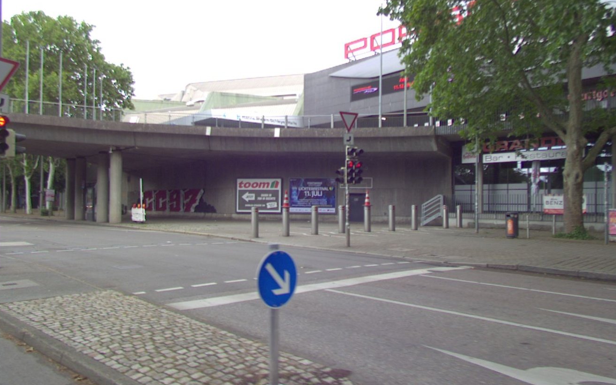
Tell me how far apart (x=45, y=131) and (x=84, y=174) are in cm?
933

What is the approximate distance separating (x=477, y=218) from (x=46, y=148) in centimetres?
2987

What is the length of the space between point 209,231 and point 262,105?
44.2 metres

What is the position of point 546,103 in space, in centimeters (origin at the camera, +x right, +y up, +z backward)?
(1096, 397, -2211)

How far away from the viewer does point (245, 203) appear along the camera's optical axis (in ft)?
120

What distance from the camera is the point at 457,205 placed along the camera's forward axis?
27.6 m

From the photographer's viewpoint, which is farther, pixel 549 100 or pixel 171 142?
pixel 171 142

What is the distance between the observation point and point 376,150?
30904 mm

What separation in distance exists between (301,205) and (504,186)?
559 inches

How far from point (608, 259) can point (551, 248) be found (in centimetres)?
278

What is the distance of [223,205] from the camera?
124ft

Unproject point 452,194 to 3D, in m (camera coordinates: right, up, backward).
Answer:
(10.23, -0.13, -33.81)

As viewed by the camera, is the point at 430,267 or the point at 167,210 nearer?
the point at 430,267

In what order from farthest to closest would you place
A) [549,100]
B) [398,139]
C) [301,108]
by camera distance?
1. [301,108]
2. [398,139]
3. [549,100]

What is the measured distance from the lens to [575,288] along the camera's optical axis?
8.84 m

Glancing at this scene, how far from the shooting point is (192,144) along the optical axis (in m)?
32.0

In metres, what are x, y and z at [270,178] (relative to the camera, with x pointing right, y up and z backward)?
(-2.94, 1.04, -36.19)

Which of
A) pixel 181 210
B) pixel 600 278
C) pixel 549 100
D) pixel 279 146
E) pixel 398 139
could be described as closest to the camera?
pixel 600 278

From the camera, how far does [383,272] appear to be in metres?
10.6

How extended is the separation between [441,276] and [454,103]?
12.3 m

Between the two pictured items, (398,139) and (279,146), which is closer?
(398,139)

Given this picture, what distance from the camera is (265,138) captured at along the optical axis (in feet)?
104

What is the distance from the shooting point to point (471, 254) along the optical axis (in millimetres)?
14586
